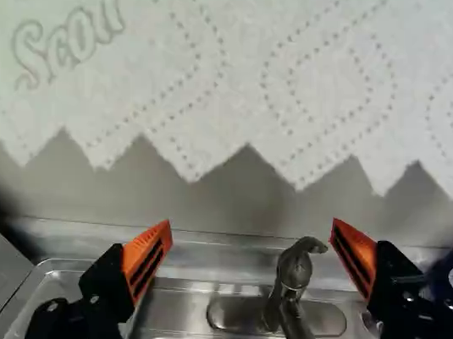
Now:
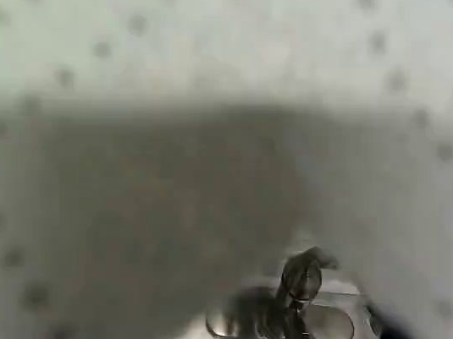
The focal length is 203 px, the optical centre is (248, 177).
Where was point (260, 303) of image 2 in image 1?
[259, 301]
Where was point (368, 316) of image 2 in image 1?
[361, 311]
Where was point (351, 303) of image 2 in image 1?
[344, 299]
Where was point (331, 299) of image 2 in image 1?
[324, 295]
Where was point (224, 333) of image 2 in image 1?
[225, 326]
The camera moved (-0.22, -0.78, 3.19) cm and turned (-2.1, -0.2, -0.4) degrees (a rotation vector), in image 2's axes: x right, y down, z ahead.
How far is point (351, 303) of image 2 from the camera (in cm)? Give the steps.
Match in image 1: (344, 299)
Lens distortion: small
Without the rotation = (344, 299) rotated by (2.1, 0.2, 0.4) degrees = (342, 290)
Disparity in y = 290 - 303 = -13 px
Pixels from centre = 290 - 177 = 113 px
Depth = (focal length * move down - pixels from centre * move ahead) / disparity = (203 * (-0.78) - 113 * 3.19) / (-13) = (-158.34 - 360.47) / (-13) = -518.81 / (-13) = 39.9 cm
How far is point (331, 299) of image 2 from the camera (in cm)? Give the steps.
Match in image 1: (324, 295)
Lens distortion: small
Without the rotation = (324, 295) rotated by (2.1, 0.2, 0.4) degrees = (322, 286)
Disparity in y = 286 - 299 = -13 px
Pixels from centre = 286 - 177 = 109 px
Depth = (focal length * move down - pixels from centre * move ahead) / disparity = (203 * (-0.78) - 109 * 3.19) / (-13) = (-158.34 - 347.71) / (-13) = -506.05 / (-13) = 38.9 cm
